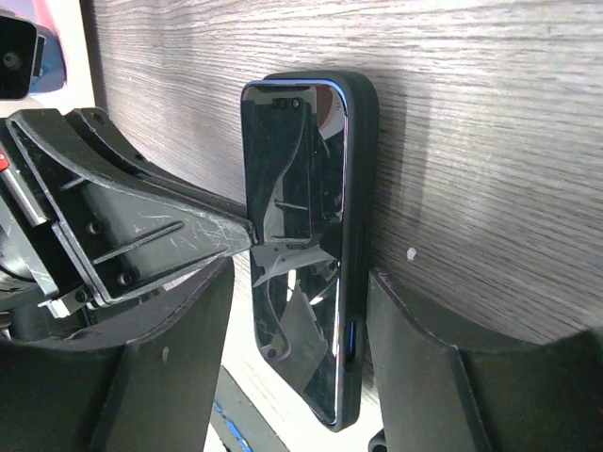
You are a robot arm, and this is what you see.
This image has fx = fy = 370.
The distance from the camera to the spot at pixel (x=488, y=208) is 0.11 m.
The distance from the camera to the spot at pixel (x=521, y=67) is 0.09 m.
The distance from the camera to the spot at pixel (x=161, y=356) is 0.08 m.
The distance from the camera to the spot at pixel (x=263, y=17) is 0.17 m.
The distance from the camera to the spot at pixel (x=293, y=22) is 0.15 m.
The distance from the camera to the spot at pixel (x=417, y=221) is 0.13 m.
